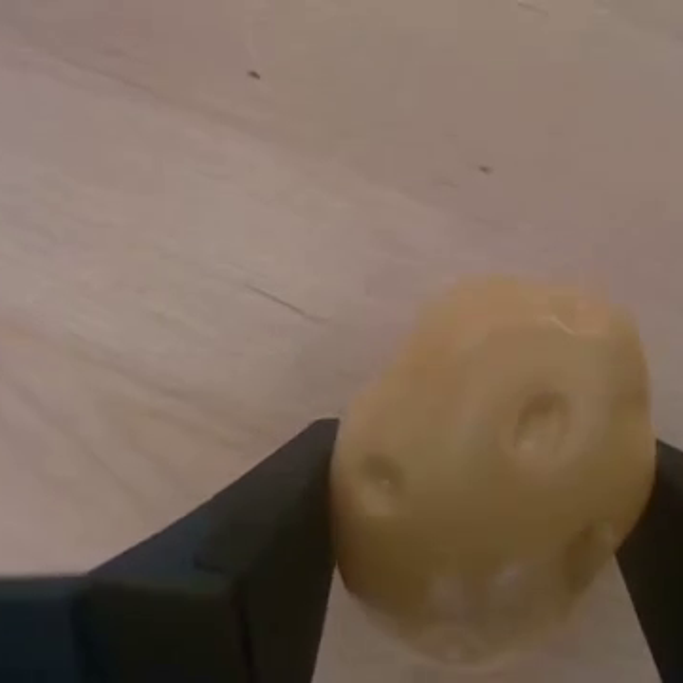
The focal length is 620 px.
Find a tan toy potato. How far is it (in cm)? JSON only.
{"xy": [492, 475], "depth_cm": 8.5}
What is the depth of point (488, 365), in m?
0.086
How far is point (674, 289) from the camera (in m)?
0.111
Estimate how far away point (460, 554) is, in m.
0.087
